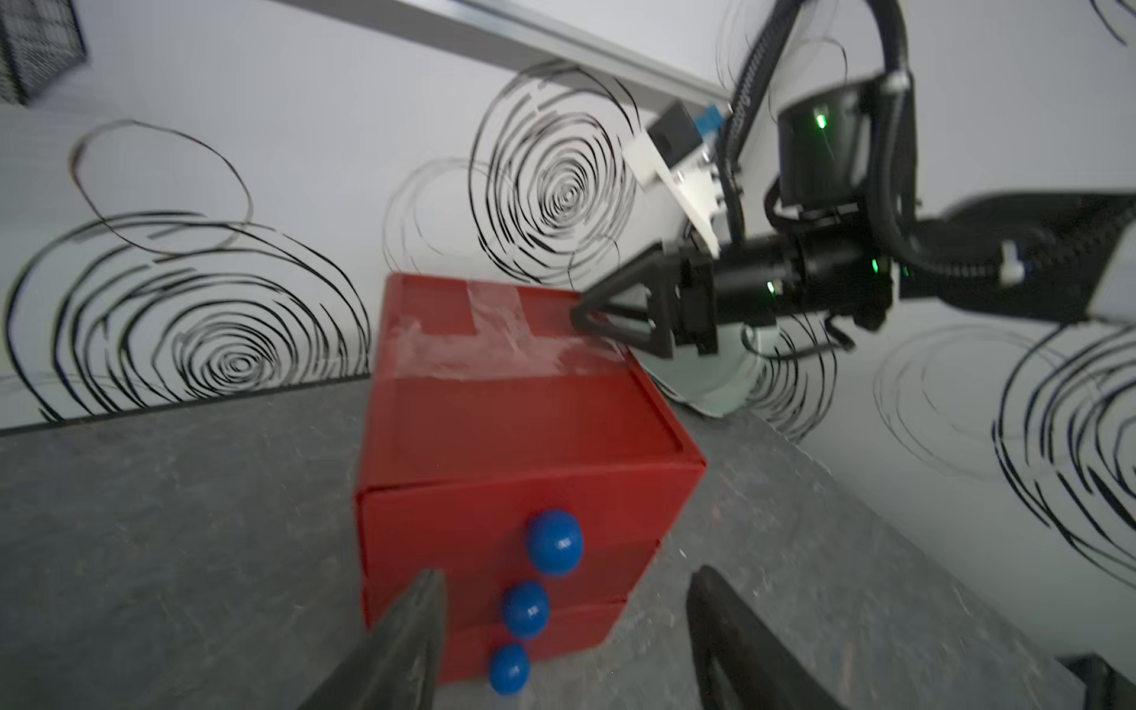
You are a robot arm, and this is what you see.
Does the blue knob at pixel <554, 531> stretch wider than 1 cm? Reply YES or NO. YES
